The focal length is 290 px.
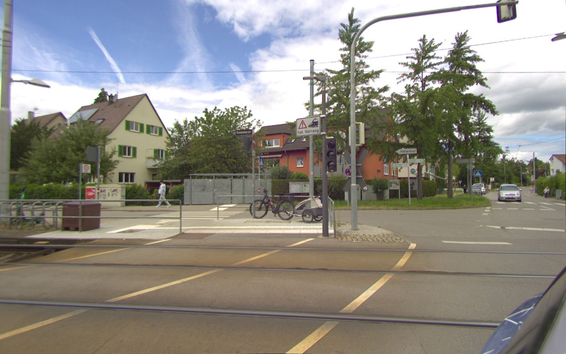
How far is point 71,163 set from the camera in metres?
24.9

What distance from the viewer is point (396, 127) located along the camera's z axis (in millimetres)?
17793

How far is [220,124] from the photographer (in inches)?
1005

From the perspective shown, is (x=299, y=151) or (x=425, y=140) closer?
(x=425, y=140)

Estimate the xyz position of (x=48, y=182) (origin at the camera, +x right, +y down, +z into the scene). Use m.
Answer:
(-18.99, 0.68, 24.10)

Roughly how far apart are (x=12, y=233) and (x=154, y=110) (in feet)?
98.5

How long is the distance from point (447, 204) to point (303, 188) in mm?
9695

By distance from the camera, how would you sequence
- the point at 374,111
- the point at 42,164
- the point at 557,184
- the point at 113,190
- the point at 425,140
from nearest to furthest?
the point at 374,111
the point at 425,140
the point at 113,190
the point at 42,164
the point at 557,184

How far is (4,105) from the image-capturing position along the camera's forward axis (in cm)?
1039

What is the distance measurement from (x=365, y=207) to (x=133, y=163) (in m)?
27.2

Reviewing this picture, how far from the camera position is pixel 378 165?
98.3 feet

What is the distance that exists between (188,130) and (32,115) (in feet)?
117

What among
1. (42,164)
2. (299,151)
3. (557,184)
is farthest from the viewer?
(557,184)

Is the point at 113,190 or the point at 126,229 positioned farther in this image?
the point at 113,190

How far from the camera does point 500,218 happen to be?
1121 centimetres

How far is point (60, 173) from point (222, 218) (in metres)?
19.2

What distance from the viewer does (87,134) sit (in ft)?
85.7

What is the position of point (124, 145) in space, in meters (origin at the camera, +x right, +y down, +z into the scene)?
(-17.25, -3.00, 32.55)

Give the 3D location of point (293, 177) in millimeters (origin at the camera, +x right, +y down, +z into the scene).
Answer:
(1191, 298, 23769)

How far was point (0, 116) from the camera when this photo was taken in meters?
10.3

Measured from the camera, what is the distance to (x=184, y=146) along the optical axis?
28.1 metres

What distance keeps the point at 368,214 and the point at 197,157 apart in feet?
53.9

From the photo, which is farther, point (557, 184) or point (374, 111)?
point (557, 184)
